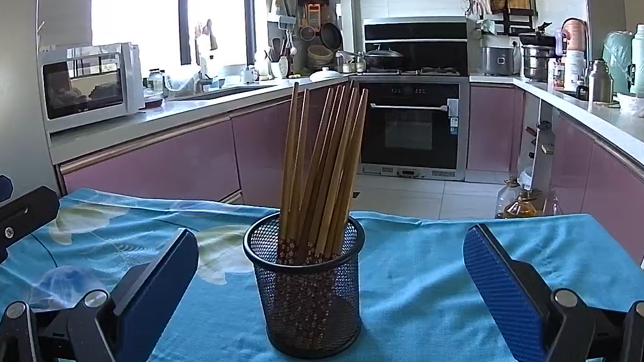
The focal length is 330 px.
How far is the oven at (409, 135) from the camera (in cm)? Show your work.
Physical size: about 77.3 cm
Opposite edges: (408, 176), (412, 76)
Size in the image = sqrt((412 - 408)^2 + (176 - 76)^2) = 100 px
Depth = focal length * physical size / size in the image = 330 * 77.3 / 100 = 255.1 cm
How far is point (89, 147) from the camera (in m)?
0.697
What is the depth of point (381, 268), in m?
0.338
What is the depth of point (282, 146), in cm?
167.0
